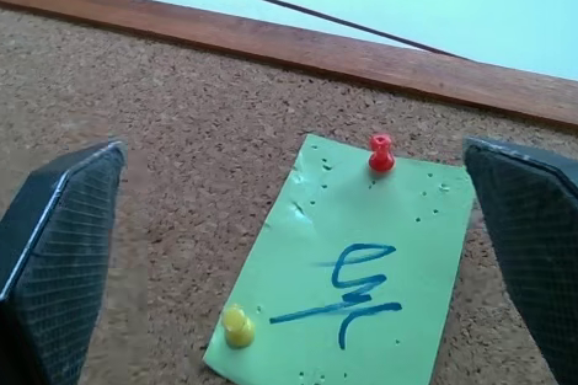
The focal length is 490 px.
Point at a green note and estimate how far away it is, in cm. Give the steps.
Pixel: (344, 345)
Endpoints: (247, 260), (447, 311)
Size in pixels = √((447 − 247)² + (311 − 260)²) = 206 px
Physical size ≈ 5.5 cm
Depth = focal length × physical size / size in pixels = 490 × 5.5 / 206 = 13.1 cm
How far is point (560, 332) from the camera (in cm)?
7.2
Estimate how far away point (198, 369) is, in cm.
12.6
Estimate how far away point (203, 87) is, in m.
0.180
